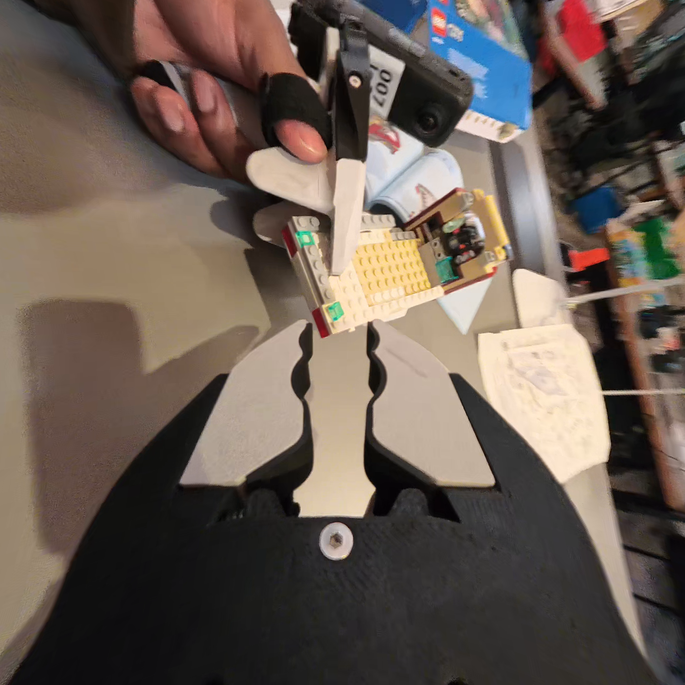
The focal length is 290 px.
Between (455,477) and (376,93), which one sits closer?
(455,477)

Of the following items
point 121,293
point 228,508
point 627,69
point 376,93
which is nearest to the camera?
point 228,508

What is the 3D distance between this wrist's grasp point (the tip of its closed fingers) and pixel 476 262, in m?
0.114

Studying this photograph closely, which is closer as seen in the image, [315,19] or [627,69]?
[315,19]

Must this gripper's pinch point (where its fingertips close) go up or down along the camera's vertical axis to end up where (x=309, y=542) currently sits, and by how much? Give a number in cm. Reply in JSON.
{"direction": "down", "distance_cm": 4.3}

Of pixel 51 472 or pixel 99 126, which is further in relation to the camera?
pixel 99 126

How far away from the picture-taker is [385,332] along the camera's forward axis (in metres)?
0.116

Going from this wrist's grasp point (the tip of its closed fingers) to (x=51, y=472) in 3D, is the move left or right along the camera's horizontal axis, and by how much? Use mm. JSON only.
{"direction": "left", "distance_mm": 138}

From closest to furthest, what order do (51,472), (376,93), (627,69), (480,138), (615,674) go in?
(615,674) → (51,472) → (376,93) → (480,138) → (627,69)

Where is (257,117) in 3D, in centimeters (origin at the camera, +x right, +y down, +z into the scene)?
(-5.0, -13.2, 16.9)

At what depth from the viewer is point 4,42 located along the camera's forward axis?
16.1 centimetres

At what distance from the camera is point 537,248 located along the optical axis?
0.484 metres

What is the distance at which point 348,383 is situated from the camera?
238mm

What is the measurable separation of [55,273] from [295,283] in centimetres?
13.9

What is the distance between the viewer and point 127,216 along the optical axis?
0.177 m

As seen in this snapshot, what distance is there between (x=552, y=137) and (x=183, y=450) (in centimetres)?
472.7

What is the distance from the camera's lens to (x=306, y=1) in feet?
0.592

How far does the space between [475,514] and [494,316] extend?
36.7 centimetres

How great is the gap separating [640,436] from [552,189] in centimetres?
289.1

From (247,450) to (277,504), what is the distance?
16 millimetres

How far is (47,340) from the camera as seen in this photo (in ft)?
0.480

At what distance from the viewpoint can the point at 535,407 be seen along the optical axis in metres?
0.352

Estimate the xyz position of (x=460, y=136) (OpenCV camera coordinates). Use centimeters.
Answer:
(17.1, -30.0, 41.8)

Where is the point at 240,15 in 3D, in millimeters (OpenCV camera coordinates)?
(-47, -151, 133)

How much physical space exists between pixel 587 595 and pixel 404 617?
31mm

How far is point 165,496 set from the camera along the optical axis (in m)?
0.060

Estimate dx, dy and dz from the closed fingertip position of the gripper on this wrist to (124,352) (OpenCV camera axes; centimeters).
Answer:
(-12.2, 1.4, 1.8)
